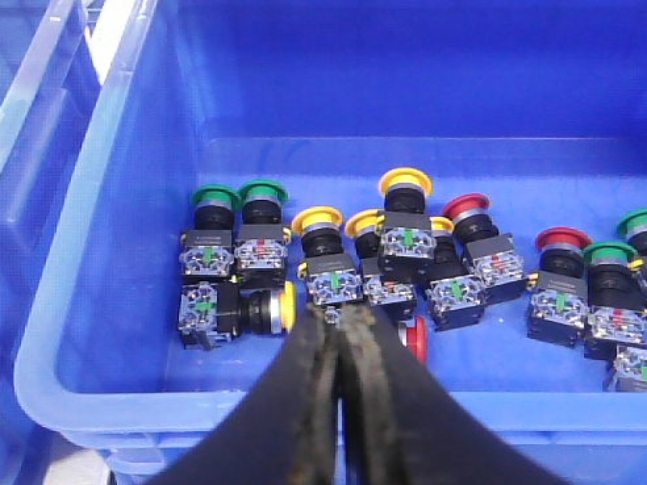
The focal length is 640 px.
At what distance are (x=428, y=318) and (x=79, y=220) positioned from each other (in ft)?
0.809

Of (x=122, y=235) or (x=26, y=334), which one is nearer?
(x=26, y=334)

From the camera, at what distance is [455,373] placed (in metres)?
0.428

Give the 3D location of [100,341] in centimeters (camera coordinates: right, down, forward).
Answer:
(-10.5, 4.6, 31.2)

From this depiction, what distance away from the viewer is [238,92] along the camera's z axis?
0.513m

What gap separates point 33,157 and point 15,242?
4.9cm

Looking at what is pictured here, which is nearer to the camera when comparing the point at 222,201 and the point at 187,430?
the point at 187,430

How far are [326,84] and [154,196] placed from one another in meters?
0.178

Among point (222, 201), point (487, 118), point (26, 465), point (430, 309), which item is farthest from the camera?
point (487, 118)

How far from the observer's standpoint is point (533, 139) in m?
0.552

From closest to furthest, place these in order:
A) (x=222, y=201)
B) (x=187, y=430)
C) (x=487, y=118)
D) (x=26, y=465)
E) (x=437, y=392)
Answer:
(x=437, y=392)
(x=187, y=430)
(x=26, y=465)
(x=222, y=201)
(x=487, y=118)

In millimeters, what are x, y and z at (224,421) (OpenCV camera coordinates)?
(-13, 23, 86)

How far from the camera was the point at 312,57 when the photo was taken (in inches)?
19.08

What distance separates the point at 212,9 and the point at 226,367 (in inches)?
9.72

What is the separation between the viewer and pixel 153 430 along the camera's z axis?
24.8 centimetres

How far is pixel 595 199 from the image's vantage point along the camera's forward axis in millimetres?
512

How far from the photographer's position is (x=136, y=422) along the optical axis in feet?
0.809

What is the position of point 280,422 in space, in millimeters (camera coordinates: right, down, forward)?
(-5, 23, 83)

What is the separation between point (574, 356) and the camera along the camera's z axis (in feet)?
1.415

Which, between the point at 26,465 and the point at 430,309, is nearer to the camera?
the point at 26,465

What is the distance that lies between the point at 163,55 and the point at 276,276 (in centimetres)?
16.6

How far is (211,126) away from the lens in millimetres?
539

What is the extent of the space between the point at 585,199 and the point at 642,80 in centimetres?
10.2
